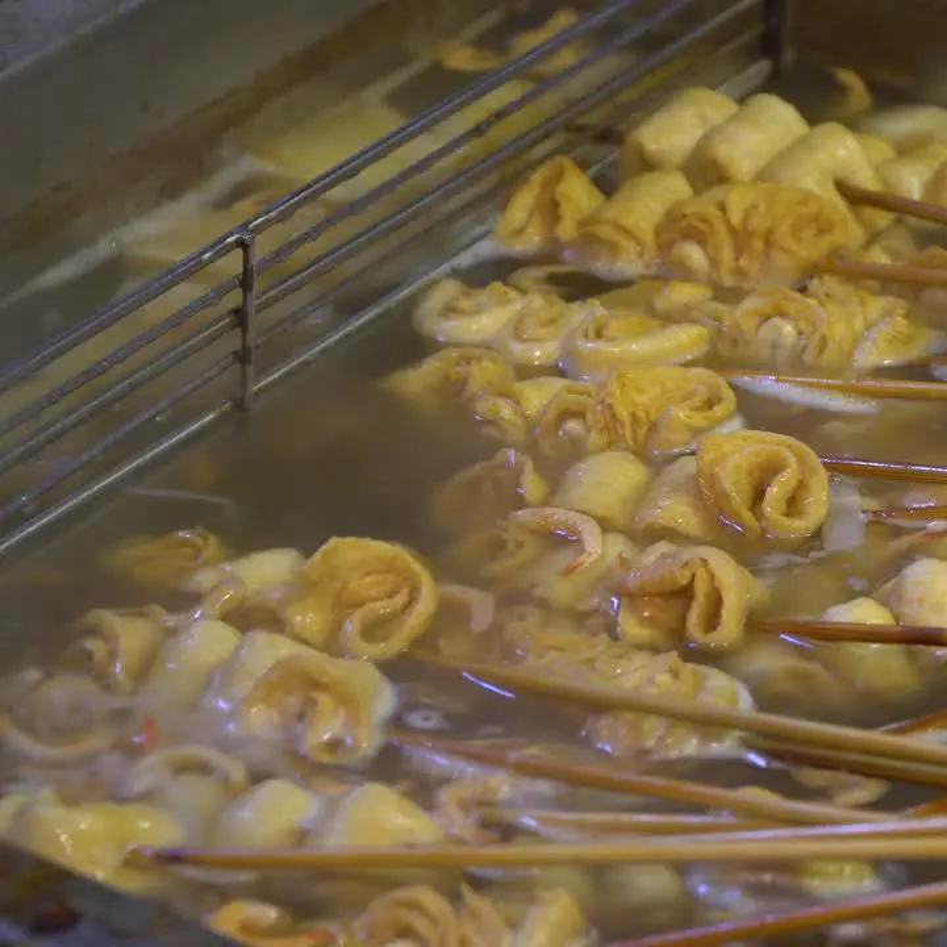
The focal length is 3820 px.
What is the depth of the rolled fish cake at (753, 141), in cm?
117.8
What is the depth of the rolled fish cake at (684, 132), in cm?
118.8
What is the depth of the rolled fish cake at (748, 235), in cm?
113.5
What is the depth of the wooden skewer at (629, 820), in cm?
90.3
